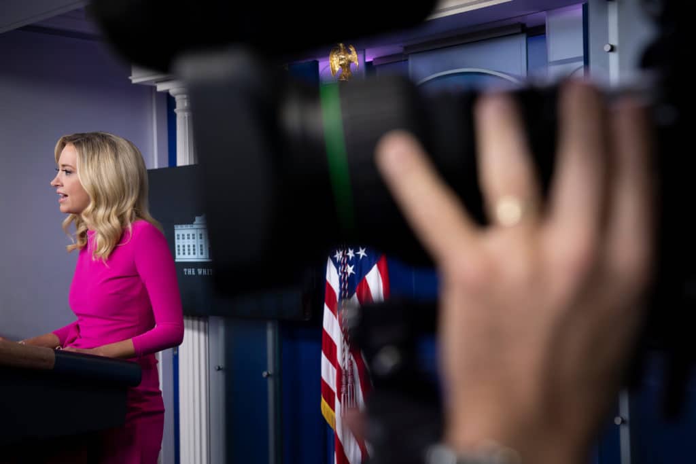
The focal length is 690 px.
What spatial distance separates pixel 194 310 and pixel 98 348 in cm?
161

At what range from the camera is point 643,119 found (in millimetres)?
388

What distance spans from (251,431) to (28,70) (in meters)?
2.11

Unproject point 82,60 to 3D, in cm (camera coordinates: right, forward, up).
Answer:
(-144, 372, 93)

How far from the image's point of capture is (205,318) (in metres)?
3.40

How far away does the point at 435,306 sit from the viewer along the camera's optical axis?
46 cm

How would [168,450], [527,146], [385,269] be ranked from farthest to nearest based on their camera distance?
[168,450] → [385,269] → [527,146]

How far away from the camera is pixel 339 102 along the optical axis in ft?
1.49

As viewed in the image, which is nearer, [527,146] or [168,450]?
[527,146]

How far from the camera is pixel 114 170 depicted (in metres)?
1.86

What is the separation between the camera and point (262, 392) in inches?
127

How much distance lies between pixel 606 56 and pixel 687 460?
1.17 metres

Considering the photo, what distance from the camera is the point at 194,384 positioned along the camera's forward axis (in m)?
3.42

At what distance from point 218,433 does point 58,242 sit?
1.29 metres

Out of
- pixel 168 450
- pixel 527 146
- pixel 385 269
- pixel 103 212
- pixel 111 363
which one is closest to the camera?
pixel 527 146

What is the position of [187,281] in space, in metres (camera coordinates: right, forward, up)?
(-0.78, 3.33, -0.24)

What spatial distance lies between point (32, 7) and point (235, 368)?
182 centimetres

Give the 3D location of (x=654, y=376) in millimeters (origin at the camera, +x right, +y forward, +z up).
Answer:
(739, 1658, -349)

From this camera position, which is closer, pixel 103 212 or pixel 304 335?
pixel 103 212

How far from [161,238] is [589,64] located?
4.12ft

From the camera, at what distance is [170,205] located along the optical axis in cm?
338

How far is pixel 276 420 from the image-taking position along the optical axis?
318 centimetres

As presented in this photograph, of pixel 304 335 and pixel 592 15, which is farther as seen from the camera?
pixel 304 335
